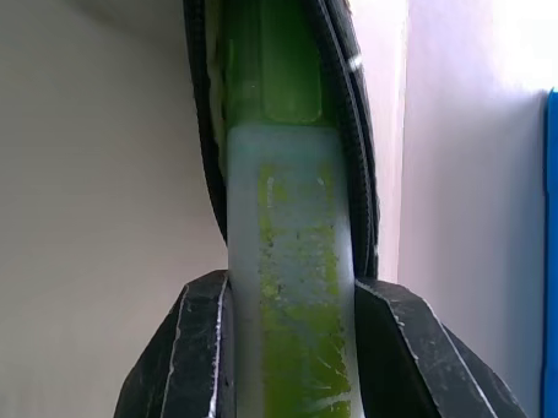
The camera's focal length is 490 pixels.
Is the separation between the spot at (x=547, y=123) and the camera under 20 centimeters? No.
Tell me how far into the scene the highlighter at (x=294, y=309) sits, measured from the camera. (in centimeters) 8.6 centimeters.
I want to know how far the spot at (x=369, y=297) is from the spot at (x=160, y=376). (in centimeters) 3.9 centimeters.
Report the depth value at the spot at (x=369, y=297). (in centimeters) 8.4 centimeters.
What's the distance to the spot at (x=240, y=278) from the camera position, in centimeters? 8.7 centimeters.
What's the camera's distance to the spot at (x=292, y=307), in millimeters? 86 millimeters.
